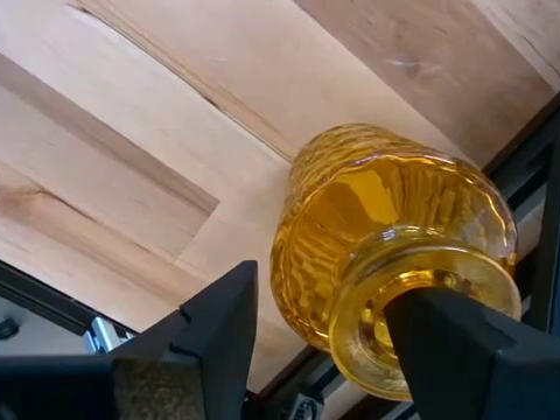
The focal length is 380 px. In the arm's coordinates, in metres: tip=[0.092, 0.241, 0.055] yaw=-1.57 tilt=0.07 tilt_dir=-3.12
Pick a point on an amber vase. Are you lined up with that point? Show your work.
Amber vase: at (377, 222)
Where the gripper would land: (327, 274)
Gap right in the image ≈ 0.011 m
Gap up in the image ≈ 0.020 m
Image right, in the arm's axes = (cos(yaw), sin(yaw)) = (cos(-1.57), sin(-1.57)) = (0.001, -1.000)
Image up, in the arm's axes = (-sin(yaw), cos(yaw)) = (1.000, 0.001)
Move = gap right × image right + gap up × image up = 0.011 × (0.001, -1.000) + 0.020 × (1.000, 0.001) = (0.020, -0.011) m
Target = tip + move = (0.092, 0.241) + (0.020, -0.011) = (0.112, 0.230) m
Length of the move = √(0.020² + (-0.011)²) = 0.023 m
Lined up (within 0.02 m)? 0.023 ≥ 0.02, so no
